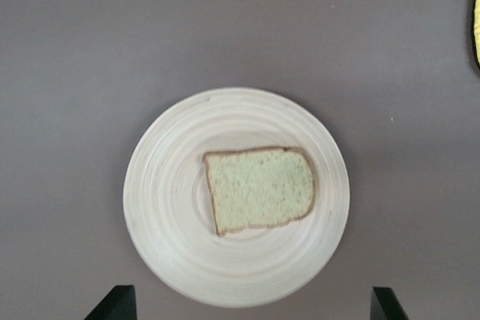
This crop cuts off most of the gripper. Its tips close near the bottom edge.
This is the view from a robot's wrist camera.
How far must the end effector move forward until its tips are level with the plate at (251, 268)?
About 0.399 meters.
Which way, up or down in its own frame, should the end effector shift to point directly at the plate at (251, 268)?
Down.
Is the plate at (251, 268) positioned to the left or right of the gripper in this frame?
Left.
